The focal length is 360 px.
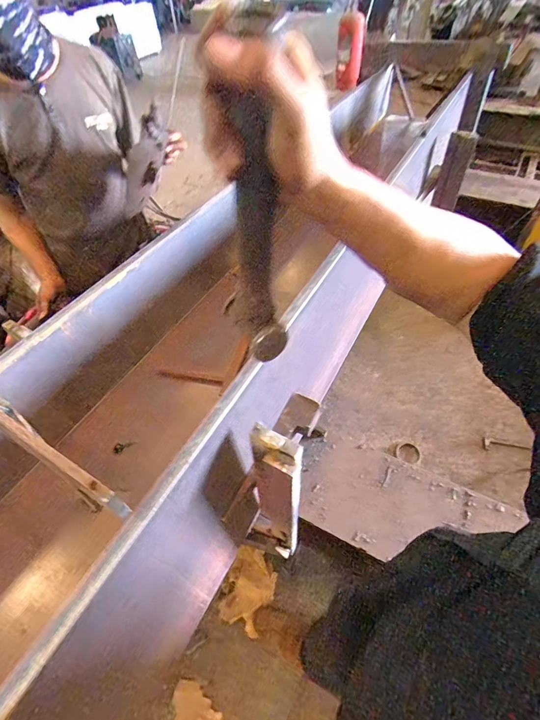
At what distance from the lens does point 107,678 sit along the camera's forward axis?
1.08m

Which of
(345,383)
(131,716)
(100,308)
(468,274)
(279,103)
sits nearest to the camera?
(279,103)

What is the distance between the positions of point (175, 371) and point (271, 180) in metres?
0.59

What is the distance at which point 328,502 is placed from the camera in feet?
3.54

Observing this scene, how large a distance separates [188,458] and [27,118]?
3.221 ft

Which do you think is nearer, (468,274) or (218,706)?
(468,274)

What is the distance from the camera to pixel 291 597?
1249 millimetres

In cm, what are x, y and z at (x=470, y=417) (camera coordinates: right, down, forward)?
(94.8, 27.3, 168.9)

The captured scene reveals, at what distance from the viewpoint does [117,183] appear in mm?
1030

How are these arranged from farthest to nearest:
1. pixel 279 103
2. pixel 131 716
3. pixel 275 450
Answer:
pixel 131 716
pixel 275 450
pixel 279 103

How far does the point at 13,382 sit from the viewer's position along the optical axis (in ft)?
2.00

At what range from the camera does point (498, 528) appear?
39.90 inches

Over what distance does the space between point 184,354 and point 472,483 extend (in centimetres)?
136.6

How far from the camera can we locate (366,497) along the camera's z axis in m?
1.08

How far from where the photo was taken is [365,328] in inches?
70.53

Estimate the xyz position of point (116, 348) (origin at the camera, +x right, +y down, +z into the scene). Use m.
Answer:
(-0.314, -0.023, 0.729)

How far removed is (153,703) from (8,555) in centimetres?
86.7

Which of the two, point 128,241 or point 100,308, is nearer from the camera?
point 100,308

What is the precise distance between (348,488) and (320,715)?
27.15 inches

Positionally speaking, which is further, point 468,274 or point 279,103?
point 468,274

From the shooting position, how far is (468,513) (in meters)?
1.04

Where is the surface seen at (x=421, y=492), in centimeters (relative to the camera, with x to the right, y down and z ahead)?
(46.1, 40.4, 108.6)

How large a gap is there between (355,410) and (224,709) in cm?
115.5
